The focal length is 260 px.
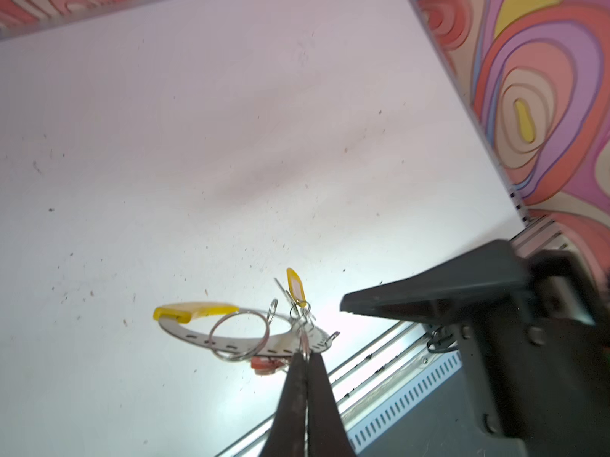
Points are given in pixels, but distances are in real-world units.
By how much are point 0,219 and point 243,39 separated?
488 millimetres

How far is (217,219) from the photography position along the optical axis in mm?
444

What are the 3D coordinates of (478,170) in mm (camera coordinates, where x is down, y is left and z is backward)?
(-123, -390, -573)

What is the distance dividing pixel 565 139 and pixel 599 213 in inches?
6.12

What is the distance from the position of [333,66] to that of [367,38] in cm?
11.2

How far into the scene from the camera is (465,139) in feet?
1.895

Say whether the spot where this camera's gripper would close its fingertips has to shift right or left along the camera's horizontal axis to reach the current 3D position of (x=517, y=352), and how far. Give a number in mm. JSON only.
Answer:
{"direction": "right", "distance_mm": 99}

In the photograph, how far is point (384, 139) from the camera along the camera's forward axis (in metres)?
0.534

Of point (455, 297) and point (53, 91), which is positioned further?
point (53, 91)

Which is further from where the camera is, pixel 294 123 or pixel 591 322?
pixel 294 123

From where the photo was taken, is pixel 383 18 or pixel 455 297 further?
pixel 383 18

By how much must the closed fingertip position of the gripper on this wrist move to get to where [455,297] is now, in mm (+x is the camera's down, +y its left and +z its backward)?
(-19, -72, -28)

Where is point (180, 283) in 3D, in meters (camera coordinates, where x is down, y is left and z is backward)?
(0.085, 0.203, -0.419)

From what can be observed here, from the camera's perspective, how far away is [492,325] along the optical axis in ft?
0.441

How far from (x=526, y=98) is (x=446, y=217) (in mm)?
294

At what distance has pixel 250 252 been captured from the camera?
449 millimetres

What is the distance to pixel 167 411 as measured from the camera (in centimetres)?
39.3

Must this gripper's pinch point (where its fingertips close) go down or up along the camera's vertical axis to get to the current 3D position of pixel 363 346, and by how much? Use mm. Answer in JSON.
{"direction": "down", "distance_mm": 151}

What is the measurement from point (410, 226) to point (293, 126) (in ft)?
0.981

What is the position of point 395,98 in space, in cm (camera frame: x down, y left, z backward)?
(-26.5, -19.8, -55.4)

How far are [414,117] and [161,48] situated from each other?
1.699 ft

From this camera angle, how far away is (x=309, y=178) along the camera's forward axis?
489 millimetres

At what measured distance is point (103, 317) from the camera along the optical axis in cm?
39.1

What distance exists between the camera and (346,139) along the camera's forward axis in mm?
517

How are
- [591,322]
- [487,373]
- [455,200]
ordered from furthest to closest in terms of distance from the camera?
[455,200] > [487,373] > [591,322]

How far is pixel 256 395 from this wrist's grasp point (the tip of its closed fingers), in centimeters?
39.4

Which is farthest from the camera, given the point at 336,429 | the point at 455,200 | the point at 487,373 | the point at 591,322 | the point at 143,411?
the point at 455,200
